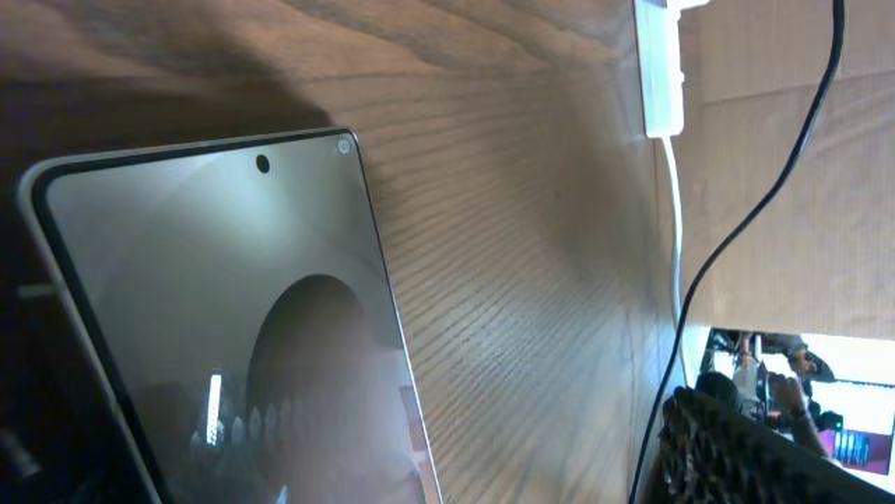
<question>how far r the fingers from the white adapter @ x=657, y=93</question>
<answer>approx. 389 mm</answer>
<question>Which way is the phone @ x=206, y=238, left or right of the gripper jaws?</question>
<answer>left</answer>
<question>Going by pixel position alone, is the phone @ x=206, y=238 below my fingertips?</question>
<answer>no</answer>
